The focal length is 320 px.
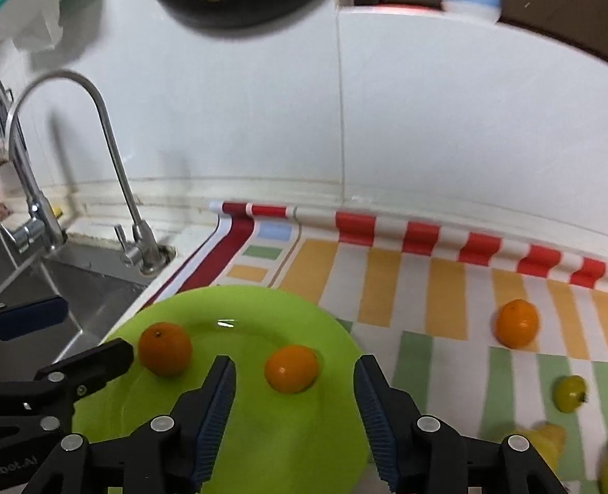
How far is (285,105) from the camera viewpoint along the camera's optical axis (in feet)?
1.001

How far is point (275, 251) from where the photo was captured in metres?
0.349

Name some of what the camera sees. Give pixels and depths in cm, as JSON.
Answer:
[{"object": "lime green plate", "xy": [237, 479], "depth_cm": 14.8}, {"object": "cloth", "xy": [419, 294], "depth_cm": 27.8}]

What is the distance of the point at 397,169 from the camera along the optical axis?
308 mm

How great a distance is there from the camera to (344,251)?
33.9cm

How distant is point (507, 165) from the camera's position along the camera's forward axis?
261 mm

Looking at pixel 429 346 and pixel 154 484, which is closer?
pixel 154 484

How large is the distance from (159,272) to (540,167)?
17.19 inches

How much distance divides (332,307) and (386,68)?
22.4 centimetres

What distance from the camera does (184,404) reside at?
0.264 feet

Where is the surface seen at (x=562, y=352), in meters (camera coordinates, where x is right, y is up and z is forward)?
(0.230, -0.085, 0.202)

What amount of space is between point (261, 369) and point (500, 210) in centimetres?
27.9

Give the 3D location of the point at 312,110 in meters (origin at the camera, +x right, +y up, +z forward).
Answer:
(0.009, 0.138, 0.301)

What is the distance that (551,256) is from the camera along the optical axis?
26.2 centimetres

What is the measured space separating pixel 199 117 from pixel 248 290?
0.217 meters

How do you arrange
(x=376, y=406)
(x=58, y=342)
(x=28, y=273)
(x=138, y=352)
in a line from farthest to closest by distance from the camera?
(x=28, y=273), (x=58, y=342), (x=138, y=352), (x=376, y=406)

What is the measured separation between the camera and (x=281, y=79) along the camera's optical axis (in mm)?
290
